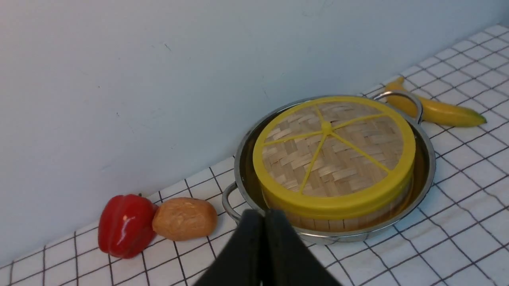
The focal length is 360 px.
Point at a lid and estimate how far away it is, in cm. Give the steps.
Pixel: (335, 150)
Opposite edges: (253, 157), (413, 157)
Size in the image = 413 - 253 = 160 px
True size ≈ 20.3 cm
Depth = focal length × true size / size in the image = 360 × 20.3 / 160 = 45.7 cm
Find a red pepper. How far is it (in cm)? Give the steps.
Pixel: (126, 234)
Opposite edges: (125, 258), (129, 194)
Size in the image = √((129 - 125)² + (258 - 194)²) = 64 px
True size ≈ 8.8 cm
Depth = focal length × true size / size in the image = 360 × 8.8 / 64 = 49.5 cm
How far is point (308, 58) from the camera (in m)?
0.597
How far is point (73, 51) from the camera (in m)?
0.425
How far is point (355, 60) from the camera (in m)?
0.649
